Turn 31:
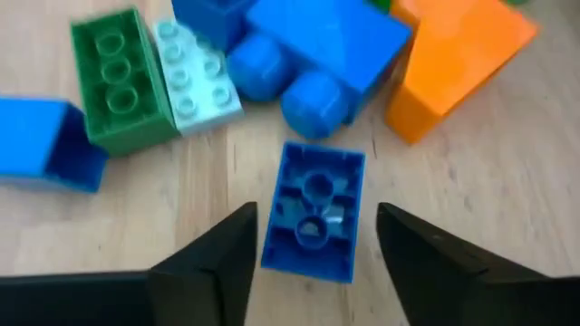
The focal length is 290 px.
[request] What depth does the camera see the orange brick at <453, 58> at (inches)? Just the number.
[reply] 4.5
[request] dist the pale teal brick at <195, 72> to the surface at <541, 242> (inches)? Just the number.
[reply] 6.7
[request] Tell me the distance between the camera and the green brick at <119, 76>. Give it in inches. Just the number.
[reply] 5.3
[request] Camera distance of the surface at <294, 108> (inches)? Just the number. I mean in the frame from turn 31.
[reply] 4.6
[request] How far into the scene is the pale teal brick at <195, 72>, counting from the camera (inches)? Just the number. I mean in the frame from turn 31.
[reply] 5.5
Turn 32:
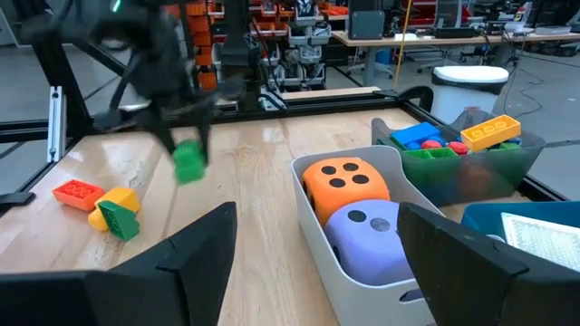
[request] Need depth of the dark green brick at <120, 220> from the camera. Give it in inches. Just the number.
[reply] 13.4
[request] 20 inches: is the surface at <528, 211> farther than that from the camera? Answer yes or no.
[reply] no
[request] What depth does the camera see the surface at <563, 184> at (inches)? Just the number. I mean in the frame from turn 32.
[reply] 74.1
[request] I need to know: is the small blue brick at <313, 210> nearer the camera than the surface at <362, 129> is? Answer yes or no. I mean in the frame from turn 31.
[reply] yes
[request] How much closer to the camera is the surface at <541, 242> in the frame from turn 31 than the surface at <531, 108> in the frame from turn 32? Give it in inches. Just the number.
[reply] 114.0
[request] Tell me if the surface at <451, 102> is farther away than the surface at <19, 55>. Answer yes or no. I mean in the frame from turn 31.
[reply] no
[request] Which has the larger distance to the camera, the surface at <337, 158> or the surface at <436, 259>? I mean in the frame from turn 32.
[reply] surface at <337, 158>
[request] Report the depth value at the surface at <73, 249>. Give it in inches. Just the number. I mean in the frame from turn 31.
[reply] 5.0
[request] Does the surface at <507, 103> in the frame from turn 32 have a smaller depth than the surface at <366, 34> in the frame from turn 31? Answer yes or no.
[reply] no
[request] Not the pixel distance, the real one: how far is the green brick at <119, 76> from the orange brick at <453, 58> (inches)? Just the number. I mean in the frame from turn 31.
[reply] 5.7
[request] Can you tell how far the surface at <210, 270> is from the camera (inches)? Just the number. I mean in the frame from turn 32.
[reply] 3.1
